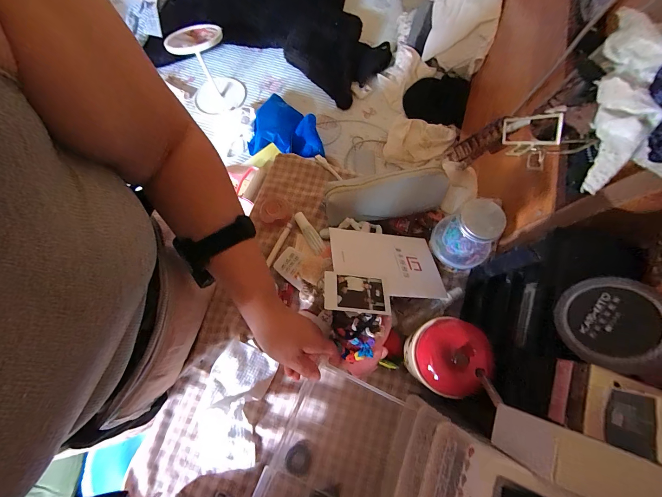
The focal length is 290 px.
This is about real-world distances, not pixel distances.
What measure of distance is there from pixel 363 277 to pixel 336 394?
180 mm

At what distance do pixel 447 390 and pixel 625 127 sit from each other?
272 millimetres

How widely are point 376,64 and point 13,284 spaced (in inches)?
48.32

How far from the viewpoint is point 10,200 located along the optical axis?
0.142 meters

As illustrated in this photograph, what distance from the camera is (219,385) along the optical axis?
42.0 centimetres

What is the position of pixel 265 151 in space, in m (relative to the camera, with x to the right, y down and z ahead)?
(-0.210, -0.311, 0.929)

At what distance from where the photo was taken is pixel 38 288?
0.526 ft

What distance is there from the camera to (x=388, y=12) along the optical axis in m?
1.163

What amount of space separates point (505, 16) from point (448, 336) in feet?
3.475

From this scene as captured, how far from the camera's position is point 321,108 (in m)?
1.007

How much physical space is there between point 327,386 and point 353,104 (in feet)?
3.030

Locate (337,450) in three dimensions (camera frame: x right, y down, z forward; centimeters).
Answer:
(0.9, 27.7, 40.0)

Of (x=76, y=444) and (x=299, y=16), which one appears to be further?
(x=299, y=16)

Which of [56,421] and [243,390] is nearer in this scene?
[56,421]

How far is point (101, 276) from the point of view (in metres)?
0.191

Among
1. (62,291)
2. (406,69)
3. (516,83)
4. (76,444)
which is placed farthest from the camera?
(406,69)

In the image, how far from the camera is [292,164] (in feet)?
1.835

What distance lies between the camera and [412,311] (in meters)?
0.437

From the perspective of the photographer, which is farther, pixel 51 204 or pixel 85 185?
pixel 85 185

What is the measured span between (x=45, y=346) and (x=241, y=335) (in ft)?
0.926

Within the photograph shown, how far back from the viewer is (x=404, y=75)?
3.388ft

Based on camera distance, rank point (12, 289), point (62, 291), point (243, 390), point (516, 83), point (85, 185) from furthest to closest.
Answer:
point (516, 83)
point (243, 390)
point (85, 185)
point (62, 291)
point (12, 289)

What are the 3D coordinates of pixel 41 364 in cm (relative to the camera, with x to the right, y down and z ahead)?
(-16.7, 6.7, 16.8)
